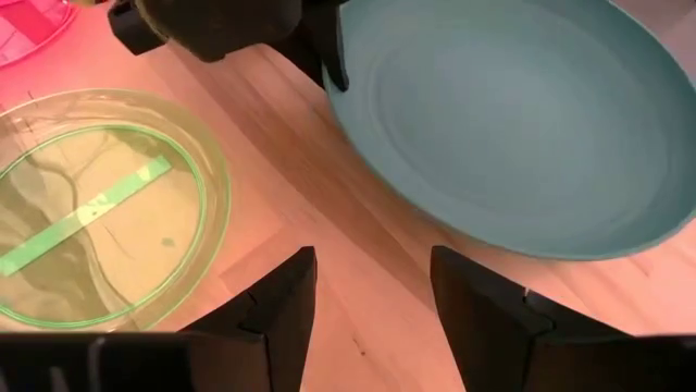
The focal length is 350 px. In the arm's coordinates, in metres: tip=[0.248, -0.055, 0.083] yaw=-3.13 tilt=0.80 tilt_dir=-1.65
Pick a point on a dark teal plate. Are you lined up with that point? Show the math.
Dark teal plate: at (516, 108)
Where the gripper would land if it went straight down: (348, 305)
Offset right in the image: about 0.121 m
Offset up in the image: about 0.140 m
Image right, in the arm's axes = (cos(yaw), sin(yaw)) = (cos(-3.13), sin(-3.13)) = (-1.000, -0.012)
Image up, in the arm's axes = (-sin(yaw), cos(yaw)) = (0.012, -1.000)
Move = offset right * image right + offset up * image up = 0.121 * (-1.000, -0.012) + 0.140 * (0.012, -1.000) = (-0.119, -0.141) m
Goal = tip + move = (0.248, -0.055) + (-0.119, -0.141) = (0.129, -0.196) m
Distance to move = sqrt((-0.119)^2 + (-0.141)^2) = 0.185 m
Lined up (within 0.02 m)? 0.185 >= 0.02, so no
